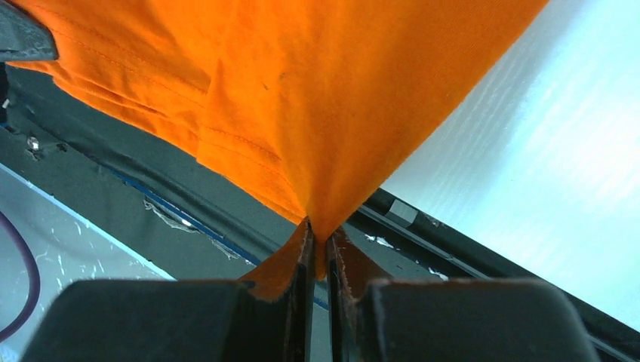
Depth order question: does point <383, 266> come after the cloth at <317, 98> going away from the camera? Yep.
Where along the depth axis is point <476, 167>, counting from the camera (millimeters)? 141 millimeters.
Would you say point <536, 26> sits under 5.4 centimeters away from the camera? Nope.
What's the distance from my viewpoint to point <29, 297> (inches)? 12.7 inches.
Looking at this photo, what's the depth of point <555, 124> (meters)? 0.124 meters.
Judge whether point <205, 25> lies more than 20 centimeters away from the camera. Nope.
